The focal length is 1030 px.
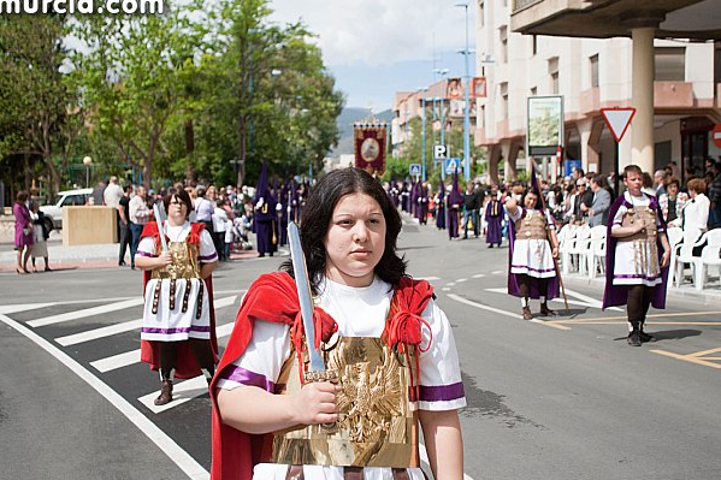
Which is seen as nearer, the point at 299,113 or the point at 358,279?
the point at 358,279

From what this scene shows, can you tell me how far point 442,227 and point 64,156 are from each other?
1696cm

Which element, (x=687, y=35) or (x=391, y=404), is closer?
(x=391, y=404)

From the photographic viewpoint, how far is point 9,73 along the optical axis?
41827 mm

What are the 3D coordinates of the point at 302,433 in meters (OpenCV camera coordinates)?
(-0.16, 0.54, 2.84)

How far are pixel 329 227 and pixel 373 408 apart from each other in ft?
1.80

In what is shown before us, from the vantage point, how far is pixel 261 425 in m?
2.81

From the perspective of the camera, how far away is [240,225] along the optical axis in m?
31.7

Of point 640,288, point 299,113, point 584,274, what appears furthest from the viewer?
point 299,113

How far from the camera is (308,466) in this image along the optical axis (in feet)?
9.31

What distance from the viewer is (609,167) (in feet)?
181

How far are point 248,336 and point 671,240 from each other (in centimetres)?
1570

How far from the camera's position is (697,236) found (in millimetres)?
17216

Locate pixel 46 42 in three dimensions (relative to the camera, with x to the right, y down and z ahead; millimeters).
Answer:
(-13033, -8190, 42624)

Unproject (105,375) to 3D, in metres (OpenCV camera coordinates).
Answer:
(-2.49, 1.33, 10.03)

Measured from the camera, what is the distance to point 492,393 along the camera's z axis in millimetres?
8596

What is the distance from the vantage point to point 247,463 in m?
3.00

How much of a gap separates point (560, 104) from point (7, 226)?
23491mm

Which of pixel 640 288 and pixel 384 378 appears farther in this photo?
pixel 640 288

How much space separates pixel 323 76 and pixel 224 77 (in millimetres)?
20284

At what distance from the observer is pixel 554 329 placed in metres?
12.7

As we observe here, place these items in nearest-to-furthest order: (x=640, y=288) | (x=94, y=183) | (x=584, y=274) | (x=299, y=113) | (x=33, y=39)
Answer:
1. (x=640, y=288)
2. (x=584, y=274)
3. (x=33, y=39)
4. (x=299, y=113)
5. (x=94, y=183)

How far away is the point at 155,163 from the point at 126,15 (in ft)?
63.2
